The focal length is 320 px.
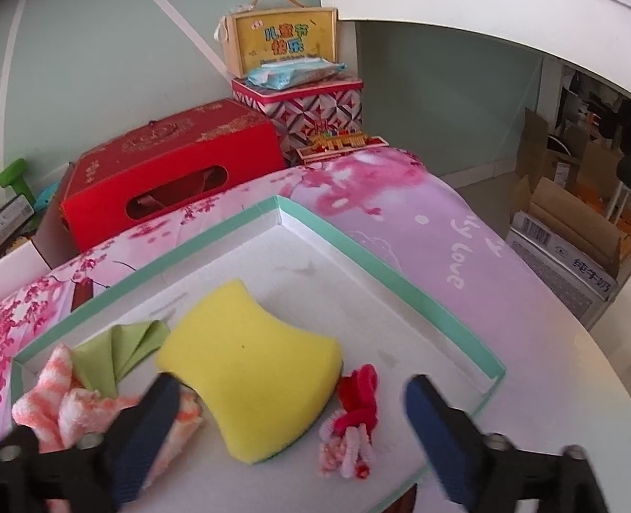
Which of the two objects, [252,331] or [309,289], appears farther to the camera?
[309,289]

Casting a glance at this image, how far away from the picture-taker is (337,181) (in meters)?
0.349

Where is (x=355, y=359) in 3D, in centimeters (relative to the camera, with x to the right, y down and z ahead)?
(2.5, 6.4, 18.8)

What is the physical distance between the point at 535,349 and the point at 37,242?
0.545 metres

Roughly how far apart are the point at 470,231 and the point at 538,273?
0.800 ft

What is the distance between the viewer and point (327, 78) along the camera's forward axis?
51.8 cm

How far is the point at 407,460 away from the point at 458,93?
43.61 inches

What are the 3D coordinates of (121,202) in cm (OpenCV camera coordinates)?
(-26.4, -8.1, 37.3)

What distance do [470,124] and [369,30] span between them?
0.573m

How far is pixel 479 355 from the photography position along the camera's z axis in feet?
0.513

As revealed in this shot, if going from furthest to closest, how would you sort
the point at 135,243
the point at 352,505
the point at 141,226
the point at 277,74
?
1. the point at 277,74
2. the point at 141,226
3. the point at 135,243
4. the point at 352,505

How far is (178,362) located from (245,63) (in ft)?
1.752

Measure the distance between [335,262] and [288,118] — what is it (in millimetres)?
350

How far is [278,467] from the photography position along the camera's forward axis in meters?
0.142

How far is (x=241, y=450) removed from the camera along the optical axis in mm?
128

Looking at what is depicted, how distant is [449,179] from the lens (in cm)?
113.0

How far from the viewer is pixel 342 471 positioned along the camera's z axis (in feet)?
0.401

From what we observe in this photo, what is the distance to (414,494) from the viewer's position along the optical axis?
124mm

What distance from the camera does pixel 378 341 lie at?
7.71 inches

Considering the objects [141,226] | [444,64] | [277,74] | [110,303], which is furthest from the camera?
[444,64]

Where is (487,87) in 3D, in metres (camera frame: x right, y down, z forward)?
(0.652, -0.648, 0.936)

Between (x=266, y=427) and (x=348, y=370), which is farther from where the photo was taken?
(x=348, y=370)

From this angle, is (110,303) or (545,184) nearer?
(110,303)
